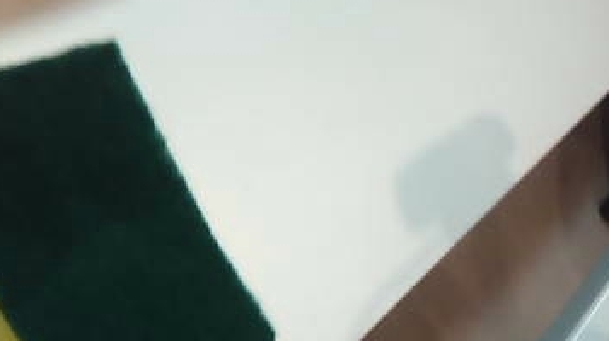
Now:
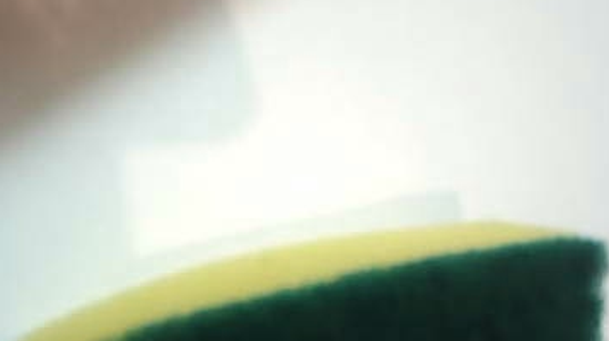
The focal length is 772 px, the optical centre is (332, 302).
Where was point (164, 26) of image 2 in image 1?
[37, 17]
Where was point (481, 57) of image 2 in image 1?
[195, 61]
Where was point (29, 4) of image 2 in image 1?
out of view
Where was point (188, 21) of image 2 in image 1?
[48, 18]
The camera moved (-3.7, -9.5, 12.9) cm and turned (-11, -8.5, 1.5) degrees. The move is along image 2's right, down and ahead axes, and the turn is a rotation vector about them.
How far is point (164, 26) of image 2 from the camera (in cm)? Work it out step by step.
In image 1: (37, 17)
Lens distortion: small
Corrected for the turn = (37, 17) rotated by (11, 8.5, -1.5) degrees = (132, -141)
Parallax in y = -141 − 26 = -167 px
Pixels from centre = -141 − 302 = -443 px
Depth = (focal length × move down − pixels from centre × move ahead) / parallax = (772 × (-9.5) − (-443) × 12.9) / (-167) = (-7334 − (-5714.7)) / (-167) = -1619.3 / (-167) = 9.7 cm
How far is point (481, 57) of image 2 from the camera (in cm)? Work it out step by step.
In image 1: (195, 61)
Lens distortion: small
Corrected for the turn = (195, 61) rotated by (11, 8.5, -1.5) degrees = (296, -106)
Parallax in x = 296 − 481 = -185 px
Pixels from centre = 296 − 332 = -36 px
Depth = (focal length × move right − pixels from centre × move ahead) / parallax = (772 × (-3.7) − (-36) × 12.9) / (-185) = (-2856.4 − (-464.4)) / (-185) = -2392 / (-185) = 12.9 cm
